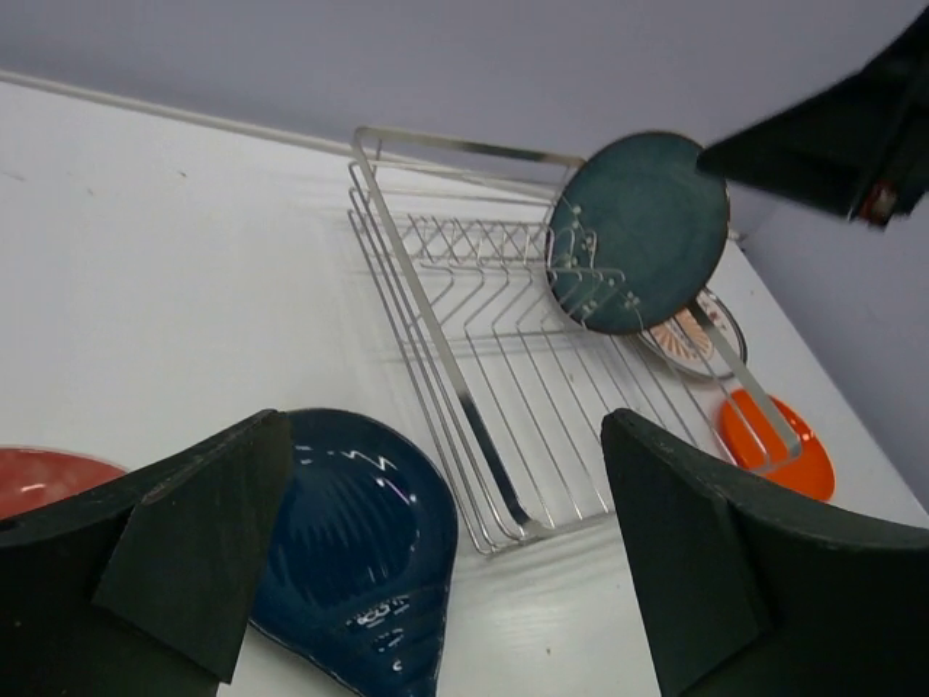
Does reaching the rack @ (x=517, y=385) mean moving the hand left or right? right
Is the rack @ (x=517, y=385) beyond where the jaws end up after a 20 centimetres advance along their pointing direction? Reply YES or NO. YES.
